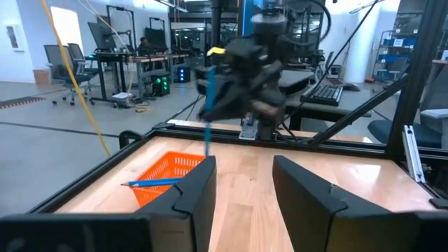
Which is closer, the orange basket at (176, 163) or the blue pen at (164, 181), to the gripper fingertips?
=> The blue pen
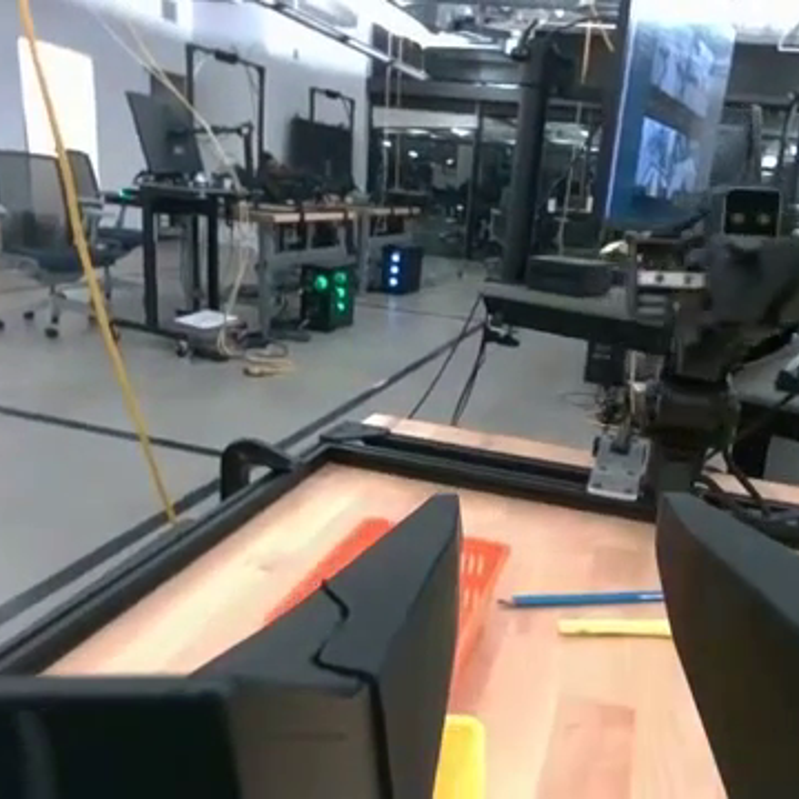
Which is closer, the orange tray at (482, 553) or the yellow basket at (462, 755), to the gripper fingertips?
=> The yellow basket
